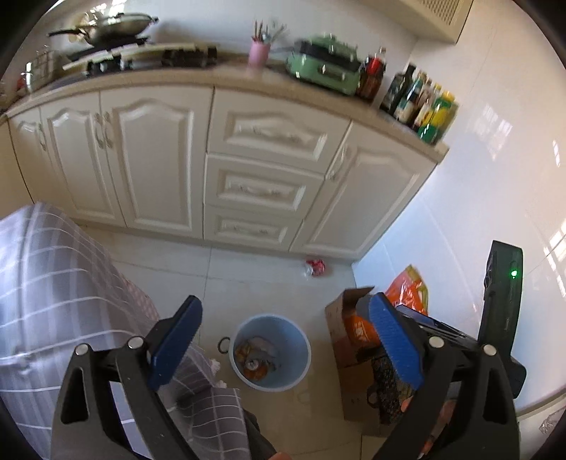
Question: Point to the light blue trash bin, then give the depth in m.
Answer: column 270, row 350, 0.768 meters

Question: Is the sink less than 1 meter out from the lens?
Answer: Not in frame.

